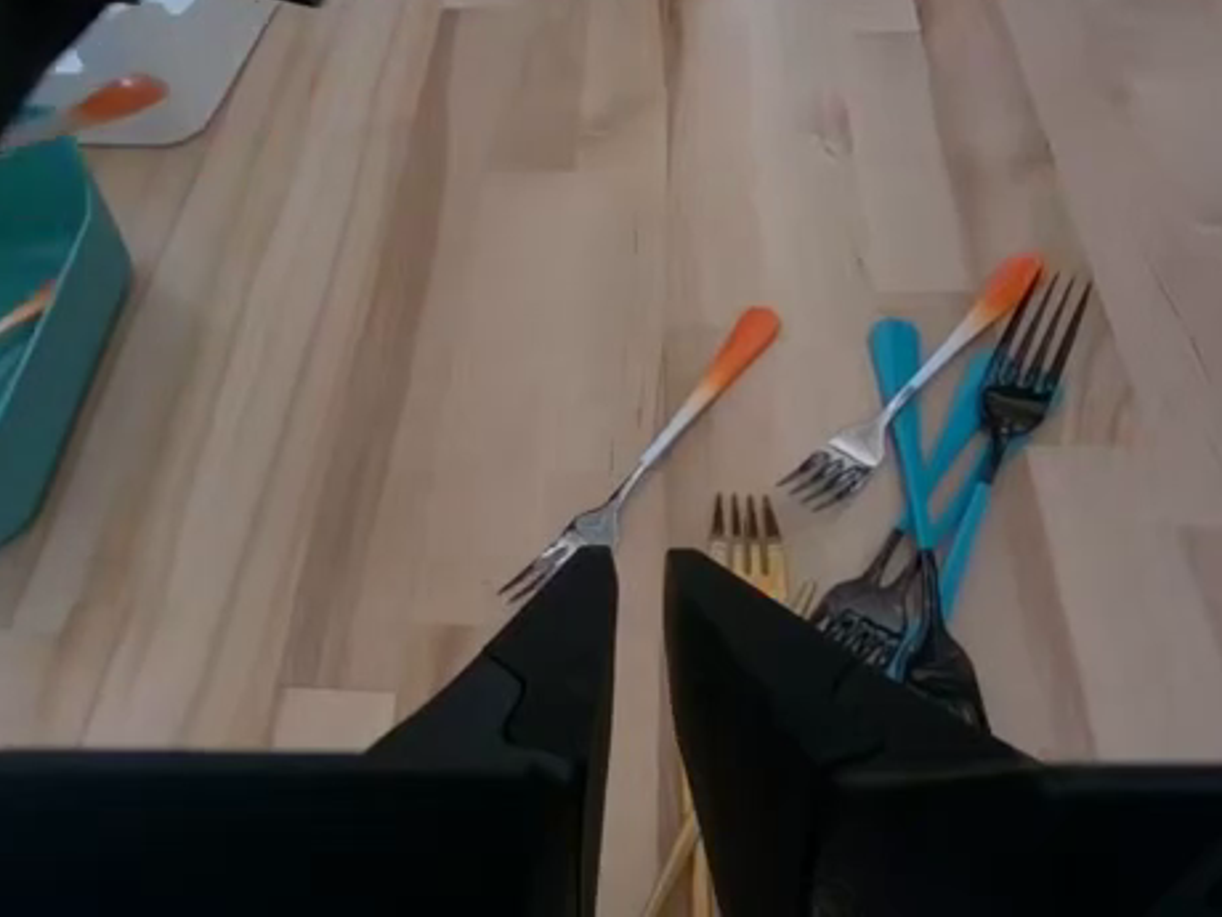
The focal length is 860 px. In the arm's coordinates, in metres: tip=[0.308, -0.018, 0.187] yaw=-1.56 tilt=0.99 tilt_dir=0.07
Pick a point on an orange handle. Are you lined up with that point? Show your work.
Orange handle: at (9, 322)
Spot straight below the gripper: (667, 878)
Error right in the image ≈ -0.294 m
Error up in the image ≈ 0.238 m
Image right, in the arm's axes = (cos(yaw), sin(yaw)) = (cos(-1.56), sin(-1.56)) = (0.011, -1.000)
Image up, in the arm's axes = (-sin(yaw), cos(yaw)) = (1.000, 0.011)
Move = error right · image right + error up · image up = -0.294 · (0.011, -1.000) + 0.238 · (1.000, 0.011) = (0.235, 0.297) m
Target = tip + move = (0.308, -0.018) + (0.235, 0.297) = (0.543, 0.279) m
Distance to move = √(0.235² + 0.297²) = 0.379 m
Lined up (within 0.02 m)? 0.379 ≥ 0.02, so no
